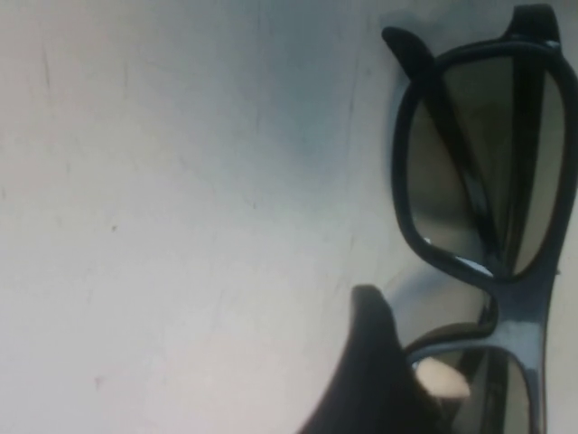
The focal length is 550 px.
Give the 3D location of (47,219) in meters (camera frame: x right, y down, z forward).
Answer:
(-0.071, -0.003, 0.163)

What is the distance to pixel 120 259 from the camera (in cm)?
16.9

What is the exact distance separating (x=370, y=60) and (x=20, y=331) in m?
0.14

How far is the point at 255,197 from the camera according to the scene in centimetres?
16.8

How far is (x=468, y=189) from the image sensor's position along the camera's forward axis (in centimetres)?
16.8

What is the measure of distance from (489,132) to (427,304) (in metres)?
0.06

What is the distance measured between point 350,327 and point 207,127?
0.264 ft

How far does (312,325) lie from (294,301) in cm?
1.1

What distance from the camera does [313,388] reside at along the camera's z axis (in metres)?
0.19

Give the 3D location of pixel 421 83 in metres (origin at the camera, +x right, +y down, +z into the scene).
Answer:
(0.039, -0.043, 0.162)

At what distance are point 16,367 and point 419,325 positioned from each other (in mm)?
131

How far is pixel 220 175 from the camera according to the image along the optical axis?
0.543 feet

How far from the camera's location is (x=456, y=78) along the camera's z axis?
6.35 inches

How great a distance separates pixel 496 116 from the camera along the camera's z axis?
0.16 m

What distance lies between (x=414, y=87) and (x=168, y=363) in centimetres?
11.6

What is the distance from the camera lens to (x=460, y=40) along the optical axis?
0.16 metres

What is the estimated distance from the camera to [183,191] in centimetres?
16.6

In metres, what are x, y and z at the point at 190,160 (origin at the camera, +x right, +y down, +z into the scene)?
(-0.029, -0.020, 0.163)

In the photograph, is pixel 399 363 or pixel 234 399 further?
pixel 234 399

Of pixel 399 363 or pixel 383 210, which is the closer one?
pixel 399 363

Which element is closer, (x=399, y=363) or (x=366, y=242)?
(x=399, y=363)
